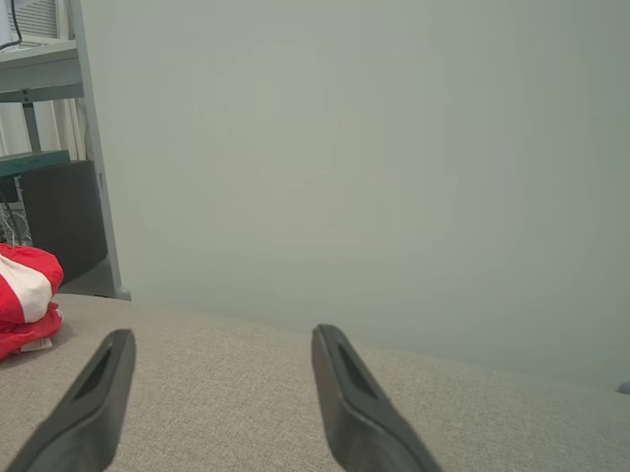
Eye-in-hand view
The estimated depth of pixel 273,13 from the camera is 70.5 centimetres.
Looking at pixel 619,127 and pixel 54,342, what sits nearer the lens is pixel 54,342.
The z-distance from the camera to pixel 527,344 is 70.9 centimetres.
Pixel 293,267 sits 79.7 centimetres from the camera.
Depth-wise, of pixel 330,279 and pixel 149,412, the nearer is pixel 149,412.
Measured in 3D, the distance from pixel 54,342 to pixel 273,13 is 56.6 centimetres.
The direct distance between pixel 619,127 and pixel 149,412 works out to 63.2 centimetres.
